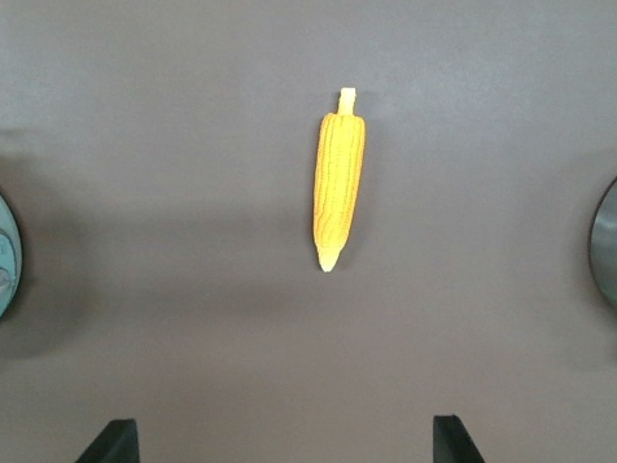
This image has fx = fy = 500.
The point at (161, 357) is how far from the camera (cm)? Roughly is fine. 65 cm
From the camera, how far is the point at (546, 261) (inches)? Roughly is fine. 23 in
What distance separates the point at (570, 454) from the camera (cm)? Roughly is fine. 64 cm
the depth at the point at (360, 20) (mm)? 563 mm
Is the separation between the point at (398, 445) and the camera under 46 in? yes
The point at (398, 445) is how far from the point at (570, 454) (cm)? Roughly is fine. 23 cm
